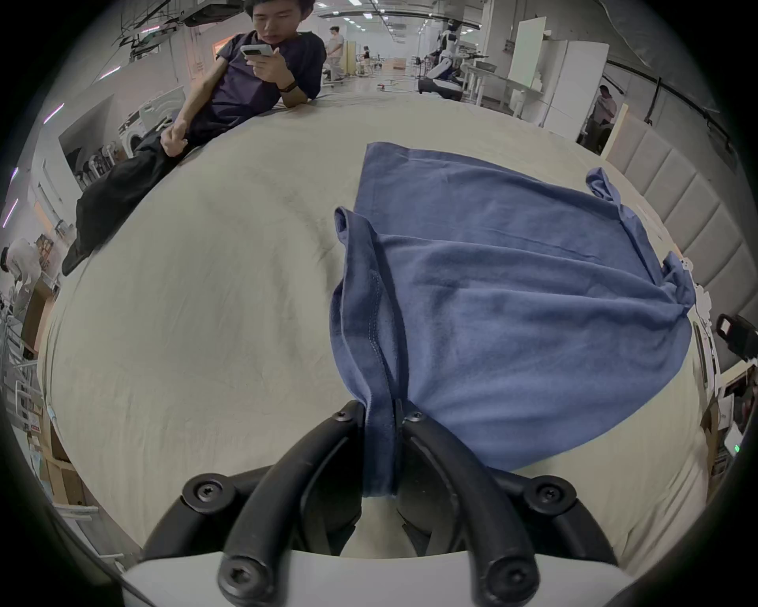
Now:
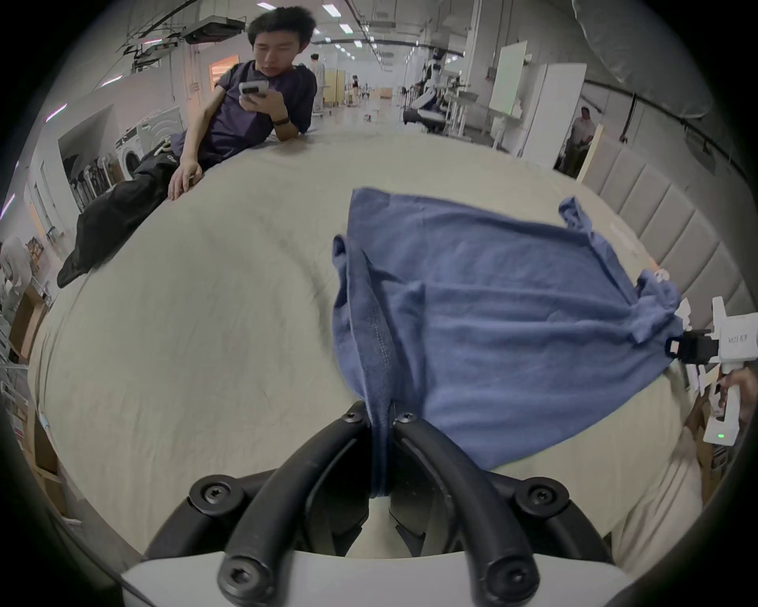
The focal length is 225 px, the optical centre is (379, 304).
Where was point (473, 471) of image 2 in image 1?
on the gripper
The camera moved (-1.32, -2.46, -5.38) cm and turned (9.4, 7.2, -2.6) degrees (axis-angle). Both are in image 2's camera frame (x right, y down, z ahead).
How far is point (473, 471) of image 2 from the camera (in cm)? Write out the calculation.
In image 1: it moves with the camera, so can't triangulate
Depth by eye ≈ 5.5 cm
